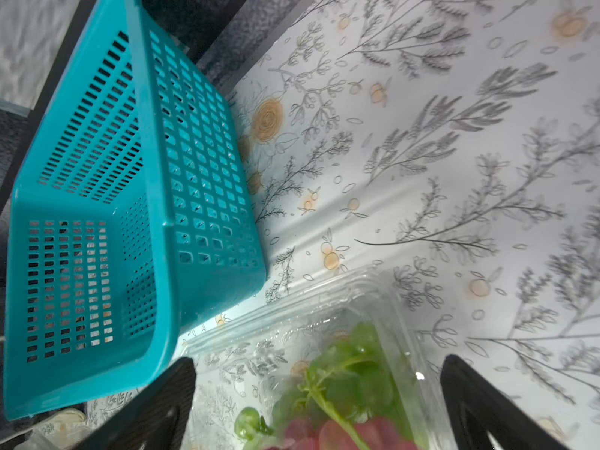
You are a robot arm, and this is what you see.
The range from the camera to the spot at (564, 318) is 4.4in.
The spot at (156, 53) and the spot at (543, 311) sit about 10.6in from each other.
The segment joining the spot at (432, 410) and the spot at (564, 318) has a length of 3.2in.
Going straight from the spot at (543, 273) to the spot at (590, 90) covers 3.3in.
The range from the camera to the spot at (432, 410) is 5.6in.
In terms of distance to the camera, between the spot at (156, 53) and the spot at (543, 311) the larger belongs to the spot at (156, 53).
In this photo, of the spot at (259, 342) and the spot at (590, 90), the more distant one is the spot at (259, 342).
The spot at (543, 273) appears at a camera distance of 4.6in.
